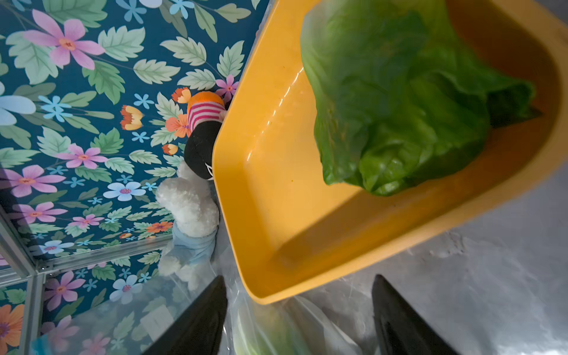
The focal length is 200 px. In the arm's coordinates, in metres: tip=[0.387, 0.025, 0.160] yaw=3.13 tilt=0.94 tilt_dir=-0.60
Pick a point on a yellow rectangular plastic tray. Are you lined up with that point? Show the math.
Yellow rectangular plastic tray: at (308, 231)
Going straight down, the gripper lands at: (367, 250)
Gap right in the picture: about -0.127 m
Gap up in the picture: about -0.026 m, after correcting for the viewing angle (in raw pixels, the point is above the landing spot)
Picture right, in the arm's axes = (cos(yaw), sin(yaw)) = (cos(3.13), sin(3.13)) = (-1.000, 0.012)
Picture up, in the arm's axes = (-sin(yaw), cos(yaw)) = (-0.012, -1.000)
Move = gap right * picture right + gap up * picture up = -0.127 * (-1.000, 0.012) + (-0.026) * (-0.012, -1.000) = (0.127, 0.024) m
New position = tip + move = (0.387, 0.025) + (0.127, 0.024) = (0.514, 0.049) m
Length of the move = sqrt(0.127^2 + 0.024^2) = 0.129 m
Lined up (within 0.02 m)? 0.129 >= 0.02, so no
